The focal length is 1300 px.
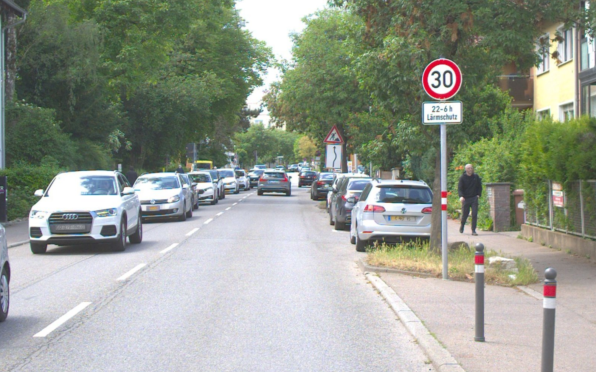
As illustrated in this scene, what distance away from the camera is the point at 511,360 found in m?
10.7

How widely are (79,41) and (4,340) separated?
4276 centimetres

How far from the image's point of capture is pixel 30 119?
5185 cm

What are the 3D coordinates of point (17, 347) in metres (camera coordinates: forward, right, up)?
(11.32, -2.46, -1.41)

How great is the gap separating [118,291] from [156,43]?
4523 cm

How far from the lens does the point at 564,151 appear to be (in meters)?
24.8

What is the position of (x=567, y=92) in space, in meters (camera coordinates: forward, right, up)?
(47.16, 9.78, 3.37)

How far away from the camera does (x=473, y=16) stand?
2171 centimetres

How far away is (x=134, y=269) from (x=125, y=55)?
42156 millimetres

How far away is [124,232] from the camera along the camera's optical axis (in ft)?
81.0

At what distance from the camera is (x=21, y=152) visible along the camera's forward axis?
50.9 m

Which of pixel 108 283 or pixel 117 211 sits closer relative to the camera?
pixel 108 283

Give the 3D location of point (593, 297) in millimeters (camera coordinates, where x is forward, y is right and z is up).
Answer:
(16396, 3721, -1394)

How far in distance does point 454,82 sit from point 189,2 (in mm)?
42624

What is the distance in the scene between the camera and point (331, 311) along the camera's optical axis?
1451 cm

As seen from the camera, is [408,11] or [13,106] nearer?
[408,11]

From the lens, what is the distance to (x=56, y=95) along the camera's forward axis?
56165mm

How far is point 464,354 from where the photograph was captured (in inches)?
427

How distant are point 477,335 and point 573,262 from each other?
32.7 ft

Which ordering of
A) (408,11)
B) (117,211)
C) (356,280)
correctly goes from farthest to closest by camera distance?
(117,211)
(408,11)
(356,280)

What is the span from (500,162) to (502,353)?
2543cm

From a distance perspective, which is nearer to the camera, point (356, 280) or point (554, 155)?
point (356, 280)

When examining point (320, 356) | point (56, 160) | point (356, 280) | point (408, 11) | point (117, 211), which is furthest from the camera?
point (56, 160)
